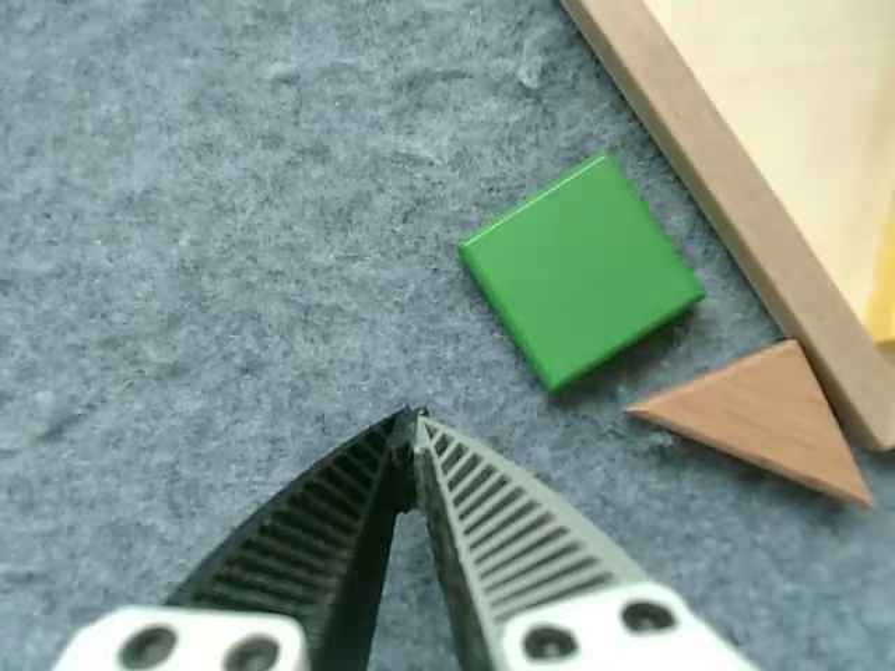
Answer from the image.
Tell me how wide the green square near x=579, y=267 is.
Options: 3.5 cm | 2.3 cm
3.5 cm

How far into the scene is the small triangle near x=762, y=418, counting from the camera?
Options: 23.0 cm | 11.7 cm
11.7 cm

